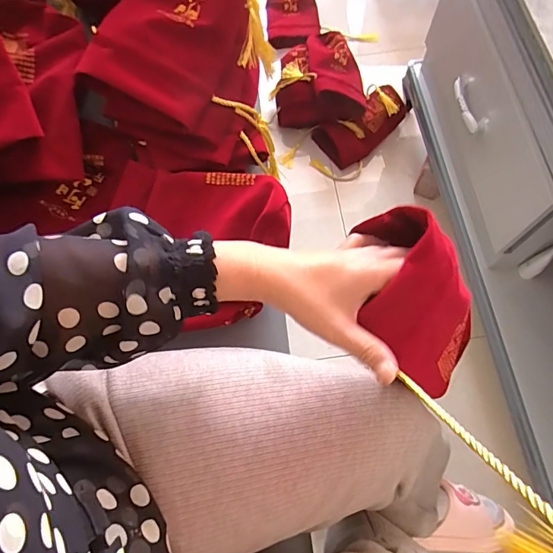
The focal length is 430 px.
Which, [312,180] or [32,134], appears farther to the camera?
[312,180]

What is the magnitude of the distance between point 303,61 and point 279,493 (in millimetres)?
871

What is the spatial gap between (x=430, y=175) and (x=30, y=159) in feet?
2.366

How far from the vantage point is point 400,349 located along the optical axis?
328mm

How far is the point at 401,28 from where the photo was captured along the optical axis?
3.793 ft

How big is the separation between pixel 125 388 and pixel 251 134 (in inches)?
12.79

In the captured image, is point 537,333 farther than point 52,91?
Yes

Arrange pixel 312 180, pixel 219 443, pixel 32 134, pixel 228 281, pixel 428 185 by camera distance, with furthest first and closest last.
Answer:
1. pixel 312 180
2. pixel 428 185
3. pixel 32 134
4. pixel 219 443
5. pixel 228 281

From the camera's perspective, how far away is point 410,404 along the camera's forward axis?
396 millimetres

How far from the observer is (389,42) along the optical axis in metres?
1.137

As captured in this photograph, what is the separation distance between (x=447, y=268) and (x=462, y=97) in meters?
0.473

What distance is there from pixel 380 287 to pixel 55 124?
390 millimetres

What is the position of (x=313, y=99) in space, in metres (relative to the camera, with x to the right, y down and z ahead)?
(0.079, -0.379, 0.925)

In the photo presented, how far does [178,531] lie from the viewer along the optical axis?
0.350m

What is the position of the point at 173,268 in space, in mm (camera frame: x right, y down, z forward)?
(-72, -6, 300)

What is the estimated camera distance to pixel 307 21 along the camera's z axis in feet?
3.452

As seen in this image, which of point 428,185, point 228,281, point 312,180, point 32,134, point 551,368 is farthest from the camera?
point 312,180

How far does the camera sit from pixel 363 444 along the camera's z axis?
37.5 centimetres

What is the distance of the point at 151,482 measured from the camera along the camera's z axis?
0.352m

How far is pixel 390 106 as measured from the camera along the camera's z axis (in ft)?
2.988

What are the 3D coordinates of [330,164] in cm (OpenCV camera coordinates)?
(12.7, -26.2, 100.9)

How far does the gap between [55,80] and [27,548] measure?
1.484ft

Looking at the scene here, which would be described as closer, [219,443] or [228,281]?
[228,281]
